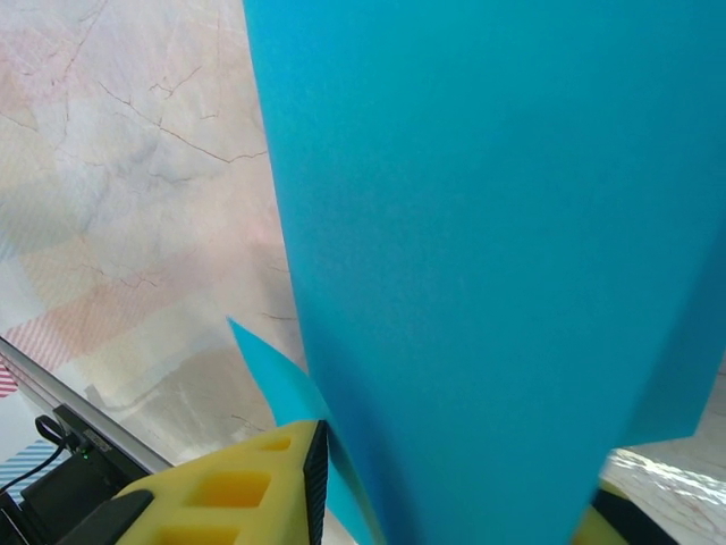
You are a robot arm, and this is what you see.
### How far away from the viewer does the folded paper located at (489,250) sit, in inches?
3.0

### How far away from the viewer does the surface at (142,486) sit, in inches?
2.5

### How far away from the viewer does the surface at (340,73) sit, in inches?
3.2

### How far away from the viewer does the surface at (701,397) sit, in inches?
2.9

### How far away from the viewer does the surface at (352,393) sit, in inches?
4.2

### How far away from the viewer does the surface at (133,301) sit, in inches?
8.2

